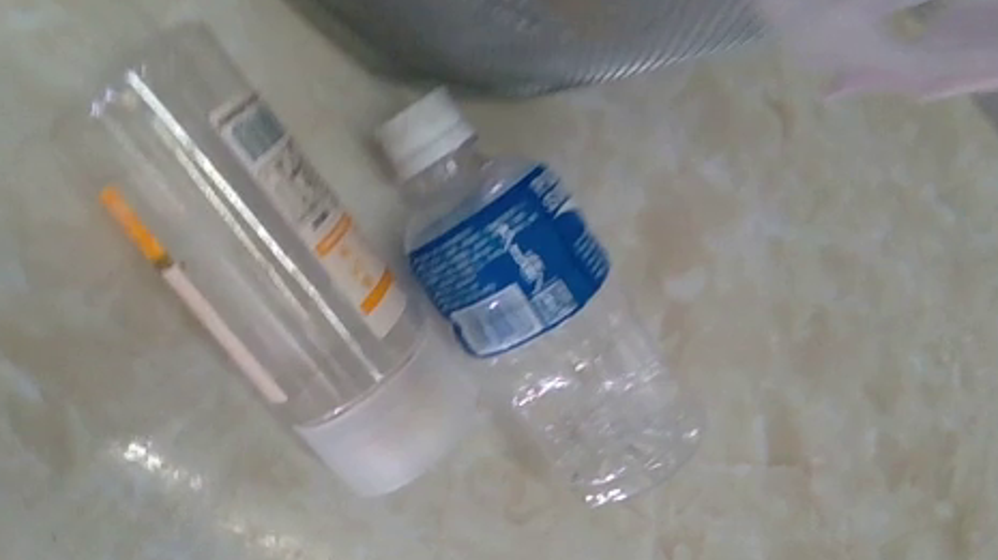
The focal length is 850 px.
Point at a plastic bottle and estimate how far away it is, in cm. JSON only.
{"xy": [505, 256], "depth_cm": 27.9}
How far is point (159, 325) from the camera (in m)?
0.29
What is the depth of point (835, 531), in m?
0.44
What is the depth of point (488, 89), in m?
0.32
